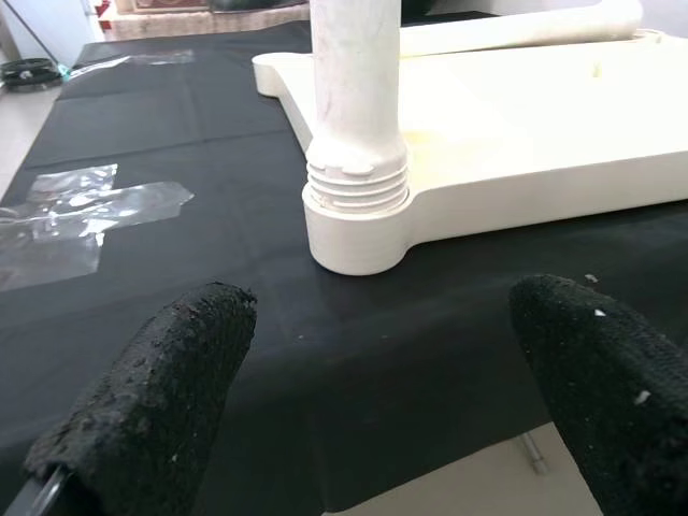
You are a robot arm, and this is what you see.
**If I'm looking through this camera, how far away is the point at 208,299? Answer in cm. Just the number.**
8.1

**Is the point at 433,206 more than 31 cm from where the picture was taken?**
No

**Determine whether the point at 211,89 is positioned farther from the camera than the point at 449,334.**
Yes

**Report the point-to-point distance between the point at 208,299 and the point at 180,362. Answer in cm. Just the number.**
1.8

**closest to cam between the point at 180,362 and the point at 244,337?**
point at 180,362

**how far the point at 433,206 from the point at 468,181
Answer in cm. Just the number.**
1.9

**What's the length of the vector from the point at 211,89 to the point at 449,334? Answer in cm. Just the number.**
37.8

